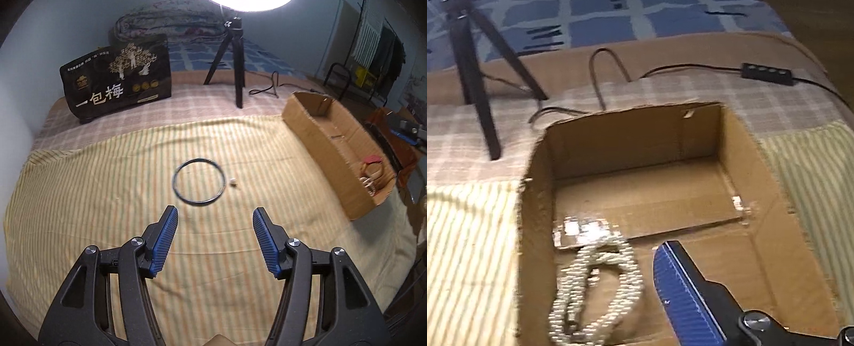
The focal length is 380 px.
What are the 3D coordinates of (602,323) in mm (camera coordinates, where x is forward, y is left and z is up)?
(230, 20, -98)

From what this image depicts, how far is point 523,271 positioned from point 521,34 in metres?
0.533

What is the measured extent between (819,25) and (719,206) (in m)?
1.362

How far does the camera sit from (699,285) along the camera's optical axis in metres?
0.098

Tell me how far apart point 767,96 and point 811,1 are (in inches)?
56.72

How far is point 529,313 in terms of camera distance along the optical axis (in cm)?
20.2

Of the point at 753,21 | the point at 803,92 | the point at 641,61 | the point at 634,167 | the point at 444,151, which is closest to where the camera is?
the point at 634,167

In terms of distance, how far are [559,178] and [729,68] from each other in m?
0.276

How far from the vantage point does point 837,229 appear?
0.941ft

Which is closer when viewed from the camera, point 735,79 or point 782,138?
point 782,138

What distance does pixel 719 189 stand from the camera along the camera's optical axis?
322 mm

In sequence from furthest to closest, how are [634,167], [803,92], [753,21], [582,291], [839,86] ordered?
1. [839,86]
2. [753,21]
3. [803,92]
4. [634,167]
5. [582,291]

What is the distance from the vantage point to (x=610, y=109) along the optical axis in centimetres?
42.1

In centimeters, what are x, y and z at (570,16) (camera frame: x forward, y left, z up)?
(67.0, 12.4, 30.1)

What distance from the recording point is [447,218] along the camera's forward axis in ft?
1.015

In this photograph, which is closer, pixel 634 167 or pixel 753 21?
pixel 634 167

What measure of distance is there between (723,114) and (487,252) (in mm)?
230

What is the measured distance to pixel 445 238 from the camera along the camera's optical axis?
0.296 metres

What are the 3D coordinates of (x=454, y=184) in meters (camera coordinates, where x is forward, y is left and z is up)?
(0.344, 0.186, -0.013)

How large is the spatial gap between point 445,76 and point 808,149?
501mm

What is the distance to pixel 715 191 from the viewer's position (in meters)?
0.320

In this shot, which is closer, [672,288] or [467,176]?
[672,288]

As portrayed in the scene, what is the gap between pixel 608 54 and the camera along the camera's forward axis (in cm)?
51.1
